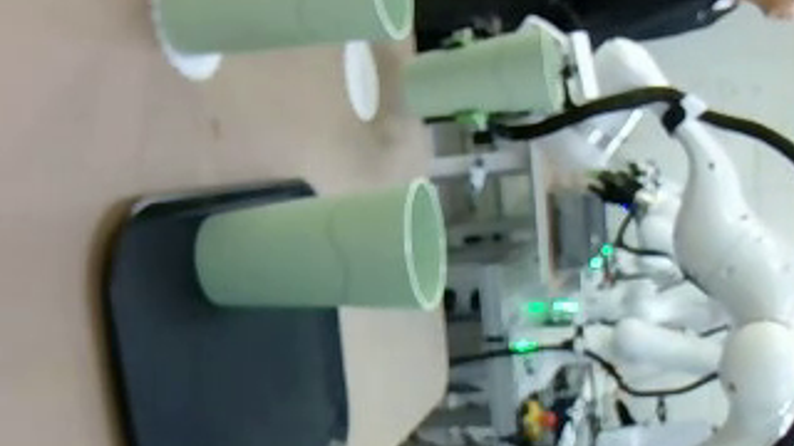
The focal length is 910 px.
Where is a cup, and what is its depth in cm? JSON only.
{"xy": [348, 249], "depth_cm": 57.4}
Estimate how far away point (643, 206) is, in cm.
248.7
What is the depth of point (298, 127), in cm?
80.7
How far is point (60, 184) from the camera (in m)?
0.487
